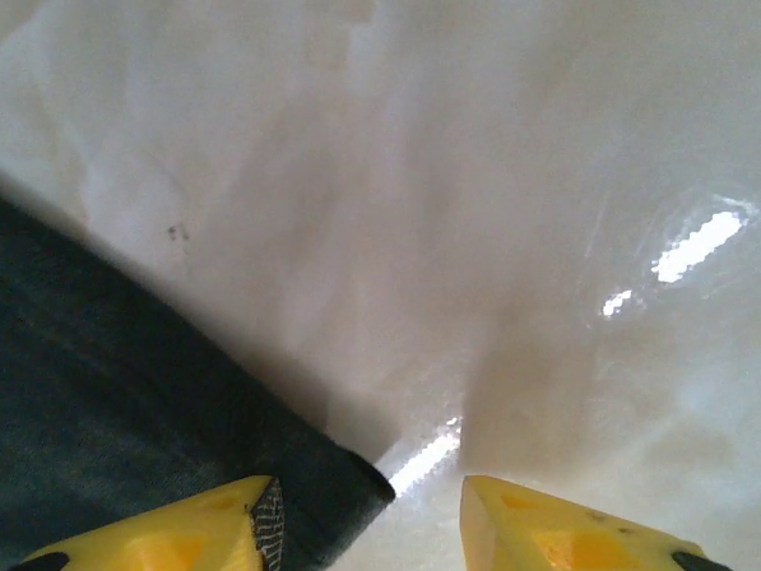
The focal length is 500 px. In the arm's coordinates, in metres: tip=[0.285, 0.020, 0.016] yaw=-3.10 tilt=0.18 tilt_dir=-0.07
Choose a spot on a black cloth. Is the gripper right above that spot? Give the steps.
Black cloth: at (105, 413)
Where the gripper would land: (376, 476)
Gap right in the picture: about -0.055 m
Gap up in the picture: about 0.011 m
Picture right, in the arm's axes = (cos(yaw), sin(yaw)) = (cos(-3.10), sin(-3.10)) = (-0.999, -0.042)
Picture up, in the arm's axes = (-sin(yaw), cos(yaw)) = (0.042, -0.999)
Move = gap right * picture right + gap up * picture up = -0.055 * (-0.999, -0.042) + 0.011 * (0.042, -0.999) = (0.055, -0.009) m
New position = tip + move = (0.285, 0.020) + (0.055, -0.009) = (0.340, 0.011) m
Distance to move = sqrt(0.055^2 + (-0.009)^2) = 0.056 m
Lined up (within 0.02 m)? 0.056 >= 0.02, so no
